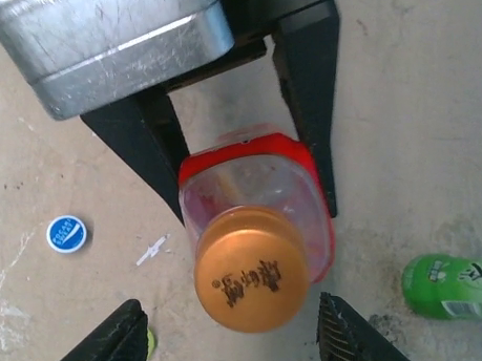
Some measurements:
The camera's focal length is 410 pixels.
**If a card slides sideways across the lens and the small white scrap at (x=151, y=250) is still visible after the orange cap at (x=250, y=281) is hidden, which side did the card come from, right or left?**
right

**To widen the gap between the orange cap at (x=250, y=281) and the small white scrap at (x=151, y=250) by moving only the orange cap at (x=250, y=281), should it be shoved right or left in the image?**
right

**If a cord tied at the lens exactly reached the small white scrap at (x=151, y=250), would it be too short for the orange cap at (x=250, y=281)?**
no

